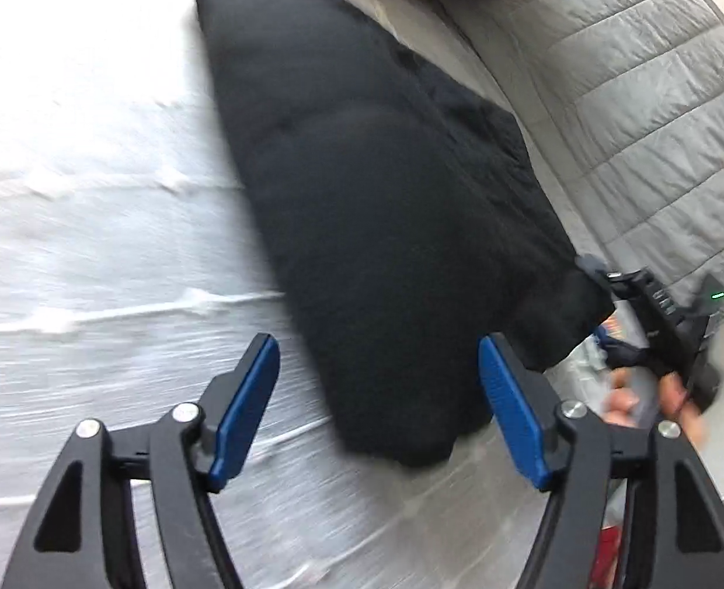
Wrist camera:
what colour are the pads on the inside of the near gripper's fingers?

blue

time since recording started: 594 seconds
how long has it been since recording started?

594 seconds

What is the depth value of the white bedspread seen at 73,242? Give it in cm.

Roughly 12.2 centimetres

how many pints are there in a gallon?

there are 8 pints in a gallon.

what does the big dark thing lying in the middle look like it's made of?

soft fabric

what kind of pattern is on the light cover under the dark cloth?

it has raised pale lines running across it with little knots or tufts along them.

What distance separates the black garment seen at 386,208 from the camera? Give it in cm.

Roughly 14.4 centimetres

